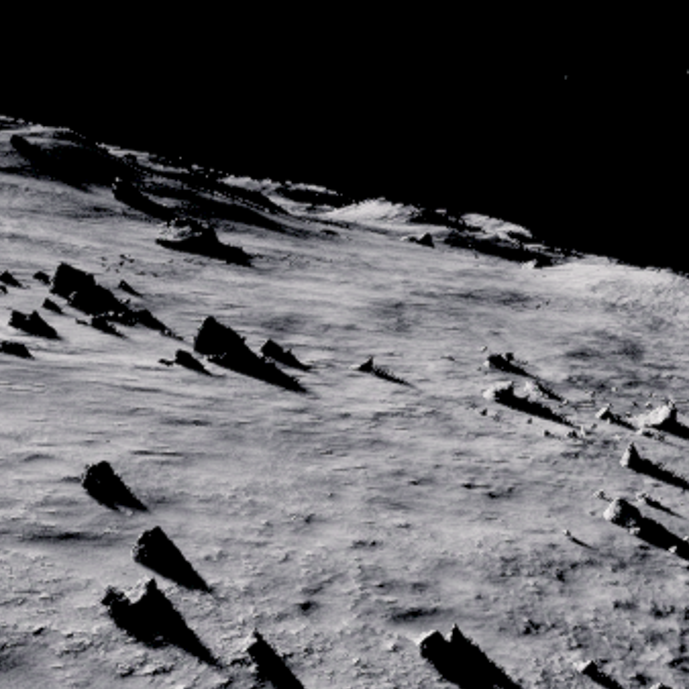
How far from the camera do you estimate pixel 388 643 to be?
6798 mm

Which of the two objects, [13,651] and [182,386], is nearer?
[13,651]

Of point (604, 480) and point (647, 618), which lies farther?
point (604, 480)

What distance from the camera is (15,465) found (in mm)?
9627

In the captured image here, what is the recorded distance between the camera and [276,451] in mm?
13328

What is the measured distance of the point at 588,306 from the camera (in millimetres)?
74370

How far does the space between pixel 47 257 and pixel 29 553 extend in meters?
36.2

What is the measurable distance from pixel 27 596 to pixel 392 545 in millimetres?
5013

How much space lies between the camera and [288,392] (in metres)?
19.8

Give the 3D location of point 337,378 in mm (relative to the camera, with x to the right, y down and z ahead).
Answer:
(-146, 1309, 23564)

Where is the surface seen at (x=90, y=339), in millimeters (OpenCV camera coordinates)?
(-8002, -16, 22286)

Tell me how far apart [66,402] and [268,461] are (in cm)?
437

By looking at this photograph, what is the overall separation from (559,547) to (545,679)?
490cm

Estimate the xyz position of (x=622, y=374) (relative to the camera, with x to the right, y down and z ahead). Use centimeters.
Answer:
(1635, 180, 3646)

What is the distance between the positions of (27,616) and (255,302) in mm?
33224

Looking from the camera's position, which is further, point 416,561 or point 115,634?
point 416,561

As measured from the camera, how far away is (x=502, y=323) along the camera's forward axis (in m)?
49.8

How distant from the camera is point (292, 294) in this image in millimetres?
45058

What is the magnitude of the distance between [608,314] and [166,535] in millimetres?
69510

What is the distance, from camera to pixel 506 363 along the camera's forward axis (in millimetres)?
33334

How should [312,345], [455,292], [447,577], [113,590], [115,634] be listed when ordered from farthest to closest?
1. [455,292]
2. [312,345]
3. [447,577]
4. [113,590]
5. [115,634]

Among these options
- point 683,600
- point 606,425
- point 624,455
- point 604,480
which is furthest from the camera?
point 606,425

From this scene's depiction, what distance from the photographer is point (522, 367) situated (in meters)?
33.0
